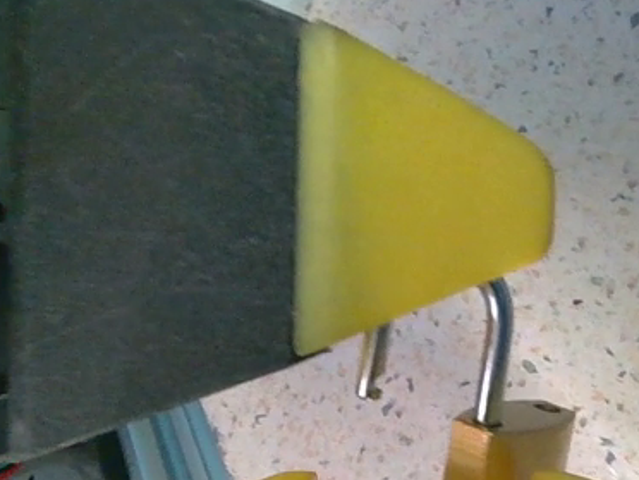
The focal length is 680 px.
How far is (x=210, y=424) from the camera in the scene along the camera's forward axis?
25.3 cm

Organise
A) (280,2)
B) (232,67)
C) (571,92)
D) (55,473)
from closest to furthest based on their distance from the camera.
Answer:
(232,67) → (571,92) → (280,2) → (55,473)

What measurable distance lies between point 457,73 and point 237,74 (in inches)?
5.85

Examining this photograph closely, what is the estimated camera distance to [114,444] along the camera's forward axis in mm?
293

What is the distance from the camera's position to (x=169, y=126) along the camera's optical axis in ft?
0.236

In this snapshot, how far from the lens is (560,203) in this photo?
16.7 cm

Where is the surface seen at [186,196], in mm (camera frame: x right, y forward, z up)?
(-13, 72, 4)

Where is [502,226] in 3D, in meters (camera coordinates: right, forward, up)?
(0.022, 0.080, 0.002)

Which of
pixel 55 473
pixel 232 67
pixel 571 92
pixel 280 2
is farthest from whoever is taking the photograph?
pixel 55 473

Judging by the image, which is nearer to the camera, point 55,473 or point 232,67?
point 232,67

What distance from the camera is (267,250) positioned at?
0.231ft

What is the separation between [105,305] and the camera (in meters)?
0.073

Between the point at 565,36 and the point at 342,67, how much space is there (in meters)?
0.133

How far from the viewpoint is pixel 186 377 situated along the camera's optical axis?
0.237 feet

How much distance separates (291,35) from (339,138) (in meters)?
0.011

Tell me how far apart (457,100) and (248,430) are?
0.600ft

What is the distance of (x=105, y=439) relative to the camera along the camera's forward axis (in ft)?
0.965

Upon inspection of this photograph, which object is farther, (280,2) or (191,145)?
(280,2)

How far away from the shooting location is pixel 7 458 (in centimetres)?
8.2

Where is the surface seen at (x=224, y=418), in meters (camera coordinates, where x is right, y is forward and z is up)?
(-0.034, 0.247, -0.064)

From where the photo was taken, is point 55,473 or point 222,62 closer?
point 222,62
